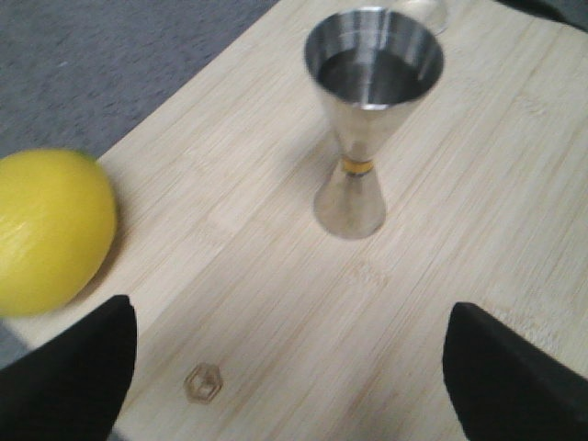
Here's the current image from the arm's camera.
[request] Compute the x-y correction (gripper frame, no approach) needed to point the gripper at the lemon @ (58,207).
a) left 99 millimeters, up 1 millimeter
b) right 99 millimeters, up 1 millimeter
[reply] a)
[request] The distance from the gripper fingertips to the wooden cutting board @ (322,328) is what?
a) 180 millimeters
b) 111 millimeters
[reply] b)
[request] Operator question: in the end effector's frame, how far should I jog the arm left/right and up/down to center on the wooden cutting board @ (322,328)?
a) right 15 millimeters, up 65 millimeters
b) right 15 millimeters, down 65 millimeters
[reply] b)
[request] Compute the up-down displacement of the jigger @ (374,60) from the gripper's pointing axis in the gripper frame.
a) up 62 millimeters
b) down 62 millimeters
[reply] a)
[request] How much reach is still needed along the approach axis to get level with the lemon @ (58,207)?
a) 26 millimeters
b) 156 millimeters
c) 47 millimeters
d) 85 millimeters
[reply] d)
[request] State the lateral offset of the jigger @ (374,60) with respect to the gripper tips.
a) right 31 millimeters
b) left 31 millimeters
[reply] a)
